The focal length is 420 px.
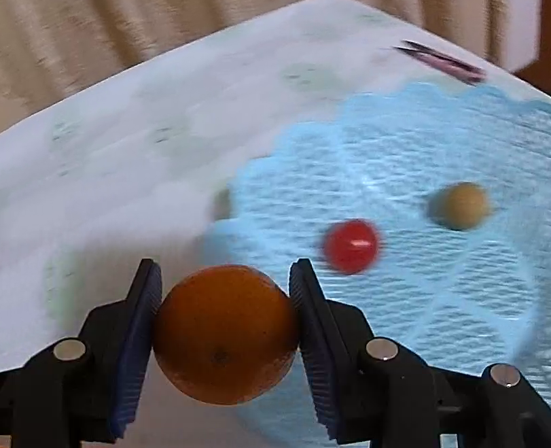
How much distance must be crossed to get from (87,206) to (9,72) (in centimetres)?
44.2

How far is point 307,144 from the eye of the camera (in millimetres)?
223

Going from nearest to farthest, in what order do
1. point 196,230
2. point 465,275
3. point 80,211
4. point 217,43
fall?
point 465,275, point 196,230, point 80,211, point 217,43

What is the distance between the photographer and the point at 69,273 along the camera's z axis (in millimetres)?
273

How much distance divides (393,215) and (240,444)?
146 mm

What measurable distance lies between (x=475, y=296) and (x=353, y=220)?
0.076m

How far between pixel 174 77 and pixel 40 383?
0.412 m

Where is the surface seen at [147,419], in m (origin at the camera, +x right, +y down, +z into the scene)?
(-0.062, 0.103, 0.191)

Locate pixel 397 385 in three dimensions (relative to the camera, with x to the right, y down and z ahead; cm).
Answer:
(2.2, 3.0, 7.0)

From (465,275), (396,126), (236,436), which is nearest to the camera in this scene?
(236,436)

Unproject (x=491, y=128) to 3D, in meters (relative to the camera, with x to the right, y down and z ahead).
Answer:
(0.126, -0.050, 0.213)

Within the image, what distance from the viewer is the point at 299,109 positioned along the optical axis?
33.5 cm

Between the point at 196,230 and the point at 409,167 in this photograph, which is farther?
the point at 196,230

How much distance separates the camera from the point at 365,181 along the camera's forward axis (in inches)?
9.29

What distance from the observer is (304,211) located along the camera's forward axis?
0.224 meters

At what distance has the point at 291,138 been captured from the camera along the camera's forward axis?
0.219 m

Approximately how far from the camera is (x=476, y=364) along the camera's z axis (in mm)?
171

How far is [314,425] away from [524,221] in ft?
0.496

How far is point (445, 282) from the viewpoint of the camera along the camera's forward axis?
0.202 m

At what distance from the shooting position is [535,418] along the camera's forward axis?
5.9 centimetres

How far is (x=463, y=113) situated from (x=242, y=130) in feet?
0.591

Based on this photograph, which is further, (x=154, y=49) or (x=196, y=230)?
(x=154, y=49)

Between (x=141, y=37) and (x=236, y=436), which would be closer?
(x=236, y=436)
